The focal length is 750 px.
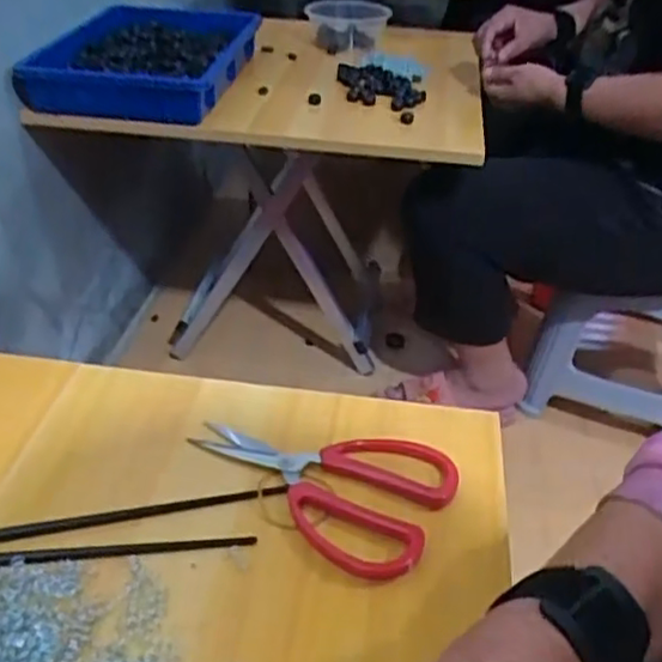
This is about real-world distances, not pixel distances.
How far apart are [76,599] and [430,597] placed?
183 mm

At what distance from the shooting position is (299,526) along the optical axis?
1.401 feet

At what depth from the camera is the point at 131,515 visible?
43.0 centimetres

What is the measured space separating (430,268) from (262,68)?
40.8cm

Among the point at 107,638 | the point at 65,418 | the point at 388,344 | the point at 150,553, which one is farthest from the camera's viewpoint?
the point at 388,344

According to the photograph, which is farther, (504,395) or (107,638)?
(504,395)

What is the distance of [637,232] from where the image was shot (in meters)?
1.052

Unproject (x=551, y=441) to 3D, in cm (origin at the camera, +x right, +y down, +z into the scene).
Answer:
(37.2, 18.6, 127.7)

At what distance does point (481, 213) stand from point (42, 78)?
2.072 ft

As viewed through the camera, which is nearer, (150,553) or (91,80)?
(150,553)

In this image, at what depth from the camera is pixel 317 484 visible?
45.4 centimetres

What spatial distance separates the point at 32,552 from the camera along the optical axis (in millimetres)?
399

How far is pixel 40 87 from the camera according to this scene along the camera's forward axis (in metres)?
0.961

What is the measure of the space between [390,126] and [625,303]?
43.6 cm

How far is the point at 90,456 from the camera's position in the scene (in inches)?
18.47

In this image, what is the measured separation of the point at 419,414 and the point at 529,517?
2.283ft

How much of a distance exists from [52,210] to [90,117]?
179mm

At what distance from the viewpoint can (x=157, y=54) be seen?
1.131 m

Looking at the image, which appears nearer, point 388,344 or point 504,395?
point 504,395

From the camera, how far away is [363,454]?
1.558 ft

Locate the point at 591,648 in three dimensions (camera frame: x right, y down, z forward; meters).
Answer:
(0.094, 0.114, 0.270)

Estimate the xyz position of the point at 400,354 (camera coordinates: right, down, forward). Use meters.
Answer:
(0.141, 0.049, 1.539)

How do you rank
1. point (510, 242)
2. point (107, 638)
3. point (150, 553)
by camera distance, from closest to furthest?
point (107, 638) → point (150, 553) → point (510, 242)
